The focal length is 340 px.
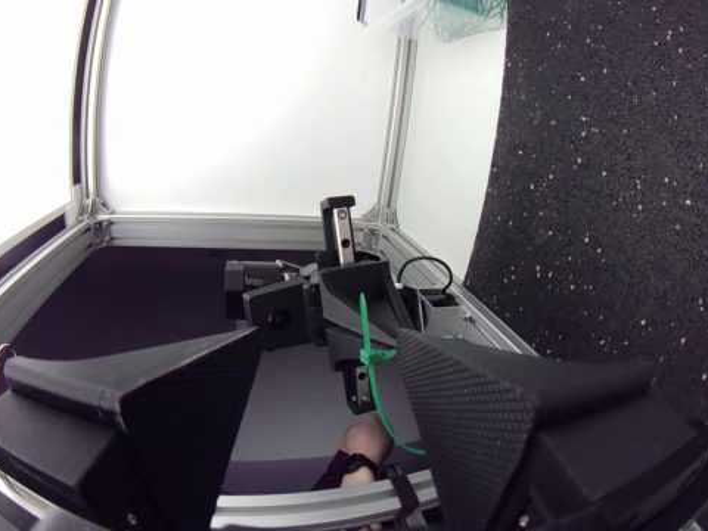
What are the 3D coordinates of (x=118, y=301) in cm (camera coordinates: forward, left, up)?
(196.9, 167.5, -28.3)

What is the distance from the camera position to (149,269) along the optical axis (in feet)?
8.23

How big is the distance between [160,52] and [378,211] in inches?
26.63

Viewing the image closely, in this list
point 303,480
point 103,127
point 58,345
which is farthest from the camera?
point 58,345

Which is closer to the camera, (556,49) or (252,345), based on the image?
(252,345)

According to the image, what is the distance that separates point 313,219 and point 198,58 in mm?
485

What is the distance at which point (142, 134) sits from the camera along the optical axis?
627 millimetres

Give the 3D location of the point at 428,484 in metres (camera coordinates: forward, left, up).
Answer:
(0.231, -0.064, -0.182)

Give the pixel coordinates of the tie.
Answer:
(369, 354)

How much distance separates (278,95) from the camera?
688 mm

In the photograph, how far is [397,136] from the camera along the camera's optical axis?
772 millimetres

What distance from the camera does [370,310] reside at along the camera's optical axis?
215 mm

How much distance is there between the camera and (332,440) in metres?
1.36

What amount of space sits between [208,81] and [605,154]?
0.76m

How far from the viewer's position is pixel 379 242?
838mm

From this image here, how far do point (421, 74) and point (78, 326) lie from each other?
2.28m

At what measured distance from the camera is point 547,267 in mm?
372

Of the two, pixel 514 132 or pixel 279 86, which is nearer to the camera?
pixel 514 132
